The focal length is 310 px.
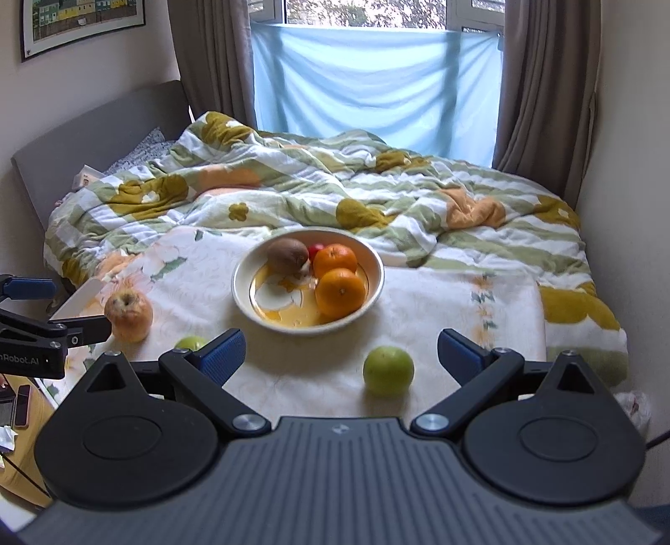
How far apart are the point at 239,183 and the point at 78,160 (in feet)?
2.686

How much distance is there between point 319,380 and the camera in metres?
0.315

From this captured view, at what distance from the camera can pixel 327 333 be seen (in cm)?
36.3

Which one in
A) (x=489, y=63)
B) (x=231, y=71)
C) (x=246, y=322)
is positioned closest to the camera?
(x=246, y=322)

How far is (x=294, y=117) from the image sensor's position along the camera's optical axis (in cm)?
161.7

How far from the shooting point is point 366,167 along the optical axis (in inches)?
45.96

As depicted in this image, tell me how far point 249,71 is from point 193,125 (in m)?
0.472

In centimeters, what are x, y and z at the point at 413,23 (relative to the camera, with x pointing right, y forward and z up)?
(35.8, 114.3, 111.2)

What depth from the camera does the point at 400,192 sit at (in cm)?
100.6

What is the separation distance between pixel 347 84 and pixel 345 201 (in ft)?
2.990

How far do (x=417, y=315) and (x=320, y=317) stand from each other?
0.122m

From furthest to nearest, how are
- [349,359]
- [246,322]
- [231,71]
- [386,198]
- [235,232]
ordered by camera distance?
[231,71] > [386,198] > [235,232] > [246,322] > [349,359]

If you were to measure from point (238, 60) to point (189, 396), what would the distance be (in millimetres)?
1678

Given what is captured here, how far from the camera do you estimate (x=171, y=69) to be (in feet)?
4.560

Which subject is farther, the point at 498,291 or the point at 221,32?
the point at 221,32

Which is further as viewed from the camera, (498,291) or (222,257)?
(222,257)

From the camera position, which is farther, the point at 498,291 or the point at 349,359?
the point at 498,291

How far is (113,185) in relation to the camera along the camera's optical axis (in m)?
0.920

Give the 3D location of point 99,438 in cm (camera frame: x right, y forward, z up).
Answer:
(-4.8, 4.0, -3.6)

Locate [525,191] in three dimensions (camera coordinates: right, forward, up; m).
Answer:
(0.709, 1.013, 0.250)

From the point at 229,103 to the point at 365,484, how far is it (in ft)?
5.896

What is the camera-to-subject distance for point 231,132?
3.696 ft

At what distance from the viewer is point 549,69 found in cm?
87.3
